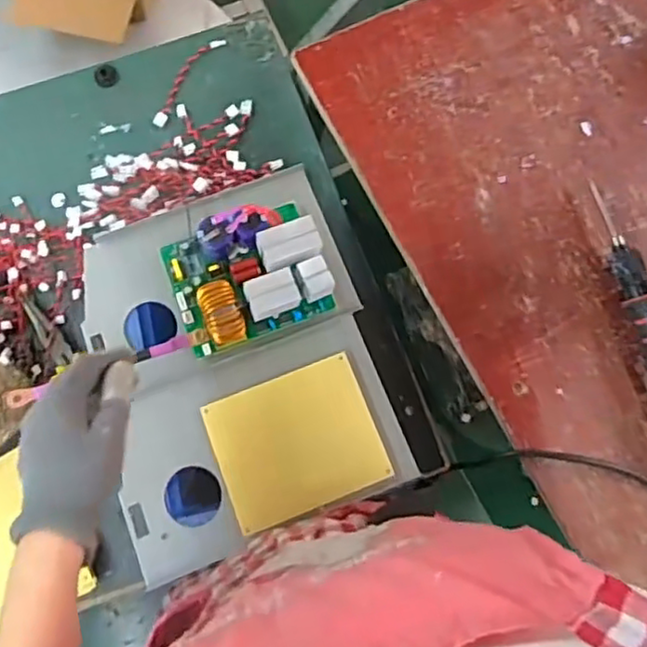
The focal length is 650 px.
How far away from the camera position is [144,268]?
2.196 feet

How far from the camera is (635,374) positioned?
2.373ft

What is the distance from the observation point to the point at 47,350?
71.6cm

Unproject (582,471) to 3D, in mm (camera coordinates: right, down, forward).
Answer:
(249, 137, 694)

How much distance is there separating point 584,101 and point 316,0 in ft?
3.536

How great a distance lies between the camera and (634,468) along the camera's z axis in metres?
0.712

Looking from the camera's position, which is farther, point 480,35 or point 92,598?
point 480,35

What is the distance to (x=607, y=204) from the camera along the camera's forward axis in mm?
754

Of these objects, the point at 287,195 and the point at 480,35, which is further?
the point at 480,35

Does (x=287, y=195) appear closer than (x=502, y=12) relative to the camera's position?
Yes

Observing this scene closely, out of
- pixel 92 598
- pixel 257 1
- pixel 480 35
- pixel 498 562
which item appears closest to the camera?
pixel 498 562

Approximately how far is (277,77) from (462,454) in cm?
68.8

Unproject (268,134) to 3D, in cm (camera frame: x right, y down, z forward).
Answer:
(-7.1, -24.1, 78.7)

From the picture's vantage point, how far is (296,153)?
78.3 centimetres

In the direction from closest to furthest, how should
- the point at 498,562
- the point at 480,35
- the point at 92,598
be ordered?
1. the point at 498,562
2. the point at 92,598
3. the point at 480,35

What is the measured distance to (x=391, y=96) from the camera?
738 millimetres

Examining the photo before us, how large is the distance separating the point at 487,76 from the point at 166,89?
39.0 centimetres

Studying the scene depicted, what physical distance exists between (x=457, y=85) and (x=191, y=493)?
54.7 centimetres

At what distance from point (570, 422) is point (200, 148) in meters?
0.508

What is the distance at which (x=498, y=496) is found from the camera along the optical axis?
110.6 centimetres

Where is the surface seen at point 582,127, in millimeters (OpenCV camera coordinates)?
(295, -233, 761)

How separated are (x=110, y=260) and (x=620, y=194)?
569 mm

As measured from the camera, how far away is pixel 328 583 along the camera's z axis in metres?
0.345
